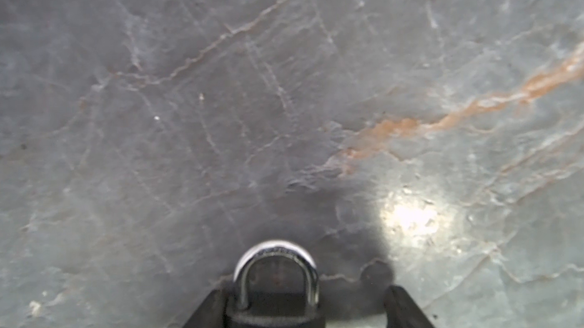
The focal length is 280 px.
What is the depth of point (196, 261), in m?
0.094
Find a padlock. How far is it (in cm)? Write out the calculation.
Position in the image: (273, 324)
Edges: (225, 317), (324, 317)
Size in the image = 324 - 225 = 99 px
Actual size ~ 3.1 cm
Depth = focal length * actual size / size in the image = 280 * 3.1 / 99 = 8.8 cm
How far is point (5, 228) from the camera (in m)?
0.090
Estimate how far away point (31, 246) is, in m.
0.091
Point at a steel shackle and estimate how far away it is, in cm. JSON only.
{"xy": [273, 248], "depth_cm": 9.0}
